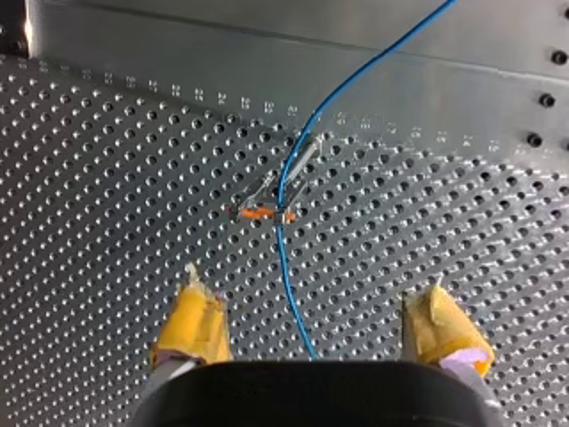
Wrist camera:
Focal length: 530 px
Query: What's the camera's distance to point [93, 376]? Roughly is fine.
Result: 592 mm
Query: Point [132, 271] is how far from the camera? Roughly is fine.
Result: 528 mm
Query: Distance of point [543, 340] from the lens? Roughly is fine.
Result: 457 mm
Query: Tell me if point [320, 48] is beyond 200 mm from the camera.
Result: Yes
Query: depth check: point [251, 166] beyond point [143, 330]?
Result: No
